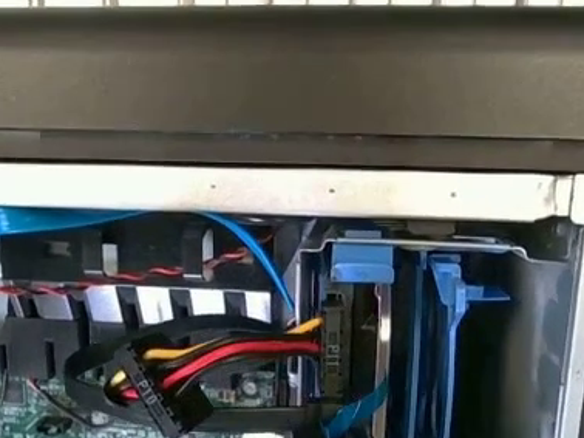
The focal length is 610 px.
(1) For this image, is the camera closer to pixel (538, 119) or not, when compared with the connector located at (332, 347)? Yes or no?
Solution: Yes
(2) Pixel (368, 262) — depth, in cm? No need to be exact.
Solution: 15 centimeters
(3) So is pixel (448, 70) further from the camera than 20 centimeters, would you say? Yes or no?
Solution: No
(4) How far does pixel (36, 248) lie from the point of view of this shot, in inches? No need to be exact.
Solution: 9 inches
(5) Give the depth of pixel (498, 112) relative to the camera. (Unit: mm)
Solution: 136 millimeters
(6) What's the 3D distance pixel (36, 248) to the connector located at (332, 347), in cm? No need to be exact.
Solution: 13 centimeters
